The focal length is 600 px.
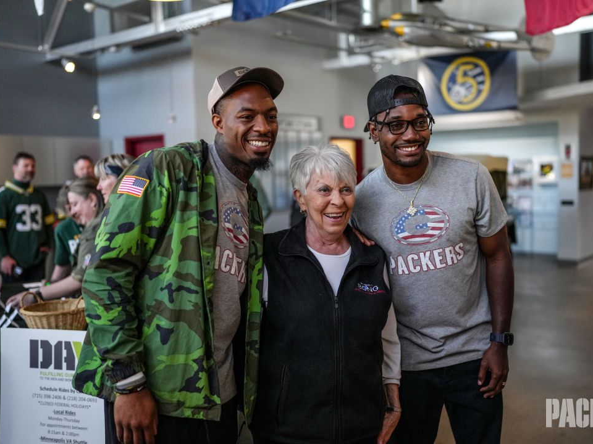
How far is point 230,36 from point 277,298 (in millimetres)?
8570

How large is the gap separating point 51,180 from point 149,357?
29.3 ft

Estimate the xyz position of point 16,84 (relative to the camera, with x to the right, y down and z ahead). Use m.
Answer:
(-4.38, -2.16, 9.74)

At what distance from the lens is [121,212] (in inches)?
66.7

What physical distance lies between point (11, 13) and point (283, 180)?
4945 millimetres

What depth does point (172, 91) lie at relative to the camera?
9.68 m

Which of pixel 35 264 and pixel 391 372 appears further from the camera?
pixel 35 264

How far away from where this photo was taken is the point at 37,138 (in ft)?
31.7

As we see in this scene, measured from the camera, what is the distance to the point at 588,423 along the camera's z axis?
433 centimetres

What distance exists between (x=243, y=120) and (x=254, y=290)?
0.54 m

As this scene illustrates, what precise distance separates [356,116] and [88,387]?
11.0 m

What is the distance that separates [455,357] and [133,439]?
3.74 ft

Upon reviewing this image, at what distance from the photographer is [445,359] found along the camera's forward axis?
2.18 meters

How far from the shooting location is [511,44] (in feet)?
30.0

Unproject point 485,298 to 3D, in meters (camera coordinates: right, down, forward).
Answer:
(0.72, 0.29, 2.27)

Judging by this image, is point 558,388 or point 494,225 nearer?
point 494,225

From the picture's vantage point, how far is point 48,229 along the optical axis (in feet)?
20.6

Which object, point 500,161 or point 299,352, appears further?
point 500,161

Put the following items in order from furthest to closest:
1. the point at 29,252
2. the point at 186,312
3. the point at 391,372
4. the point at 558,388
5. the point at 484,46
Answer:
the point at 484,46 → the point at 29,252 → the point at 558,388 → the point at 391,372 → the point at 186,312

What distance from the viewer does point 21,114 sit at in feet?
32.2

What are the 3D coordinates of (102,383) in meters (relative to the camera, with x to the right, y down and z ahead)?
(-0.54, 0.45, 1.72)

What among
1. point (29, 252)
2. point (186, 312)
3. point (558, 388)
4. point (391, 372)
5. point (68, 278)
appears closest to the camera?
point (186, 312)

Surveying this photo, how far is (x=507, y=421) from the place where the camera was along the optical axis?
4.24 meters
